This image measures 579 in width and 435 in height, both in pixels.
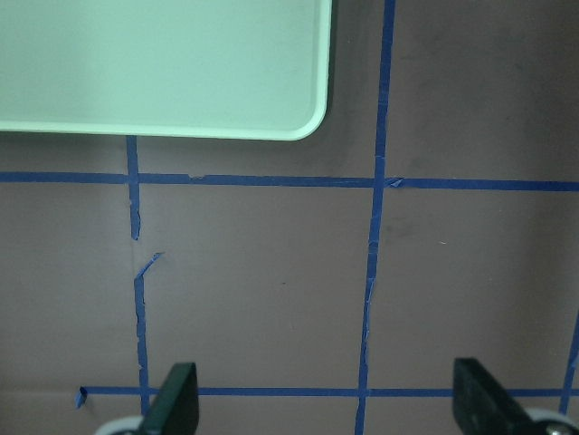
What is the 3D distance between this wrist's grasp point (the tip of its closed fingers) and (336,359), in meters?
0.324

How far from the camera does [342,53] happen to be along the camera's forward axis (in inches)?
15.53

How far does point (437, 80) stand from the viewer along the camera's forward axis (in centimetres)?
40.3

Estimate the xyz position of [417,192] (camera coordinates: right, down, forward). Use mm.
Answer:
(129, -27, 427)

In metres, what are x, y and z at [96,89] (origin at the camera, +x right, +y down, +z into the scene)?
(-0.183, -0.122, 0.394)

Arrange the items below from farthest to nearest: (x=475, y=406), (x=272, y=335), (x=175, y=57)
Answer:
(x=272, y=335) > (x=175, y=57) > (x=475, y=406)

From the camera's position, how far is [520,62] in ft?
1.316

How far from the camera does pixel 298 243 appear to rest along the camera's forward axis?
0.436m

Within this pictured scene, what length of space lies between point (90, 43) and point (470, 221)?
40.9 centimetres

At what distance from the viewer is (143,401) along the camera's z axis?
47.2 cm

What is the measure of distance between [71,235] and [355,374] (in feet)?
1.112

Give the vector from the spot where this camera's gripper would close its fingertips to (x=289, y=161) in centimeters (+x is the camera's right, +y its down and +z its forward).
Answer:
(-1.4, -11.4, 25.6)

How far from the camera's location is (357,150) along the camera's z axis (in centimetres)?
41.6

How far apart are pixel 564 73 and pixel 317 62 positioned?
24.1 cm

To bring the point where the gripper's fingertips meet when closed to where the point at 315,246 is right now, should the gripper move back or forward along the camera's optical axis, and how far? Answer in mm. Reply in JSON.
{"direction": "forward", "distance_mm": 277}

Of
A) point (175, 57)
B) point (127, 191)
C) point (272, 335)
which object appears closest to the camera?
point (175, 57)

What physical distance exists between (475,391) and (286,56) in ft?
1.116

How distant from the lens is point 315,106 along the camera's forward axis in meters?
0.398

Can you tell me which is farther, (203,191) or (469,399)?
(203,191)

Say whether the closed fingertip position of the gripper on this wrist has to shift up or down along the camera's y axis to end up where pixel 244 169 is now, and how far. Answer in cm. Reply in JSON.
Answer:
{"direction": "up", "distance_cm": 10.7}

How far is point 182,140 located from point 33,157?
14.5cm

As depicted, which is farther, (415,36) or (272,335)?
(272,335)

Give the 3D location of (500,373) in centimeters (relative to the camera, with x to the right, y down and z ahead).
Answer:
(24.0, 17.7, 47.8)

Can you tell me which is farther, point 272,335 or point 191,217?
point 272,335

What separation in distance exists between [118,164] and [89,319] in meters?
0.171

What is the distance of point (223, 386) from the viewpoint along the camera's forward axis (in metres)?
0.471

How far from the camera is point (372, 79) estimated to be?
0.401 metres
